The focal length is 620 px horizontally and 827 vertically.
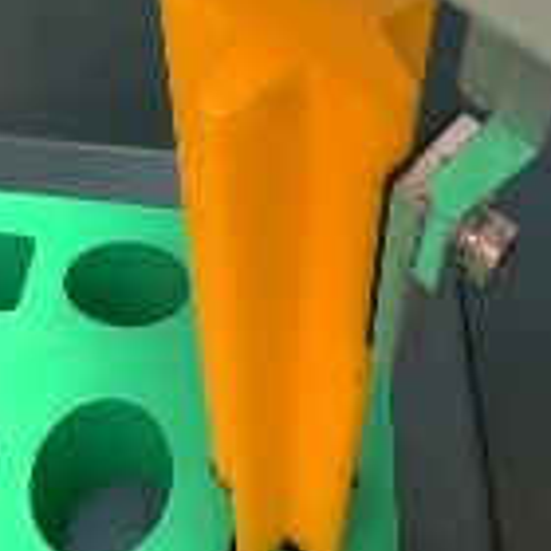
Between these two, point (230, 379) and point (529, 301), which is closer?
point (230, 379)

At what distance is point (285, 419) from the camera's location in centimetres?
16.8

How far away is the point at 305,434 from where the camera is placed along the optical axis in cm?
17.3

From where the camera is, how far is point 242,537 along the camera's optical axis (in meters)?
0.20

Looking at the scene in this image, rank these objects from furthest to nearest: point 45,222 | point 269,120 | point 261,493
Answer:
point 45,222 → point 261,493 → point 269,120

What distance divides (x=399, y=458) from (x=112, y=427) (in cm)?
13.7

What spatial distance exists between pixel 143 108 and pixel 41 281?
0.457 ft

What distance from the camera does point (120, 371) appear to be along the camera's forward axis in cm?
25.3

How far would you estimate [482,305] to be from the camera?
0.33 metres

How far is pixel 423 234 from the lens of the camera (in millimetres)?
113

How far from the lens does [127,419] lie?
0.25m

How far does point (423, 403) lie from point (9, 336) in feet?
0.65

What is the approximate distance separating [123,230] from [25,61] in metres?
0.14

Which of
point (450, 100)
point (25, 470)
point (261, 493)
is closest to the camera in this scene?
point (261, 493)

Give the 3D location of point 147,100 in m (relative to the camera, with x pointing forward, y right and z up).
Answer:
(0.386, -0.078, 0.079)

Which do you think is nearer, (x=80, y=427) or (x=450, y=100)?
(x=80, y=427)

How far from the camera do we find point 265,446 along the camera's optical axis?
0.561ft

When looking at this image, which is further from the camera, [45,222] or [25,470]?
[45,222]

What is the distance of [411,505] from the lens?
11.17 inches

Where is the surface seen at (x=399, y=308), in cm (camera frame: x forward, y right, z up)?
(12.4, 2.5, -0.5)

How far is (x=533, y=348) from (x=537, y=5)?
0.830 feet

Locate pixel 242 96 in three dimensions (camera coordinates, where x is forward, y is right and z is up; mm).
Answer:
(107, -6, 22)
